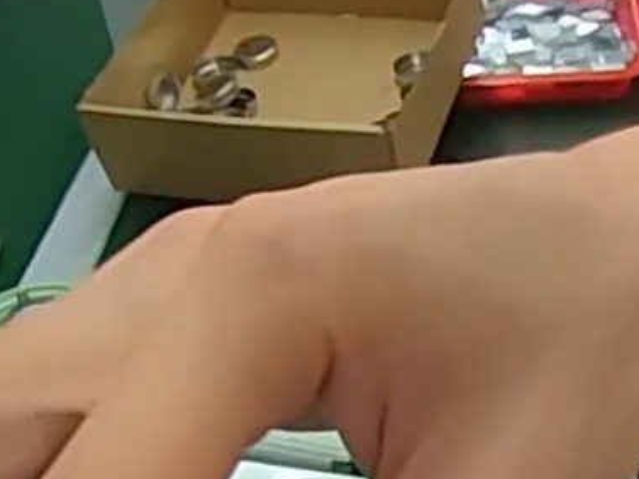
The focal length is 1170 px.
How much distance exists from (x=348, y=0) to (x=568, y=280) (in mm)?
659

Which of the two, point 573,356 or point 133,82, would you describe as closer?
point 573,356

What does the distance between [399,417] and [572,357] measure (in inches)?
1.10

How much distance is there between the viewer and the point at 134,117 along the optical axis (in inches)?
26.04

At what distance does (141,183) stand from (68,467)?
1.878 ft

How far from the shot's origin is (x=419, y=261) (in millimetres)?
160

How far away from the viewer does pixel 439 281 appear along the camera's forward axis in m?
0.161

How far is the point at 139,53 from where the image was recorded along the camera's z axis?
0.750 metres

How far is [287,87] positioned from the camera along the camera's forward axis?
0.787m

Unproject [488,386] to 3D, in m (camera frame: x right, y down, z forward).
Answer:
(0.024, 0.021, 0.165)

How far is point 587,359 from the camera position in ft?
0.567

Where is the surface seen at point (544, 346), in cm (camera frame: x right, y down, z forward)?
(3.3, 1.6, 17.0)

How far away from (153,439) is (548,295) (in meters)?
0.063

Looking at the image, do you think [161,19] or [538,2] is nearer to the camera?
[161,19]

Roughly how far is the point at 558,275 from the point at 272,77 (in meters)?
0.634

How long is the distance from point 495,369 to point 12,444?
67 millimetres

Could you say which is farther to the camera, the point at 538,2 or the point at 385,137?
the point at 538,2

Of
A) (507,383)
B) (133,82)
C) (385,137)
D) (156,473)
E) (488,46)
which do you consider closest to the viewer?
(156,473)

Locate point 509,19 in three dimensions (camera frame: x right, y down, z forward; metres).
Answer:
(0.139, -0.161, 0.844)

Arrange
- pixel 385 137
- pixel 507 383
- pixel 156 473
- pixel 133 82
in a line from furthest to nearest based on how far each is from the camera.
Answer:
pixel 133 82 → pixel 385 137 → pixel 507 383 → pixel 156 473

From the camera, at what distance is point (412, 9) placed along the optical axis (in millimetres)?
796

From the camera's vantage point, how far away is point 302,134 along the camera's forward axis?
64.2 cm

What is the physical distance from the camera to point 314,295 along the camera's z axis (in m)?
0.151
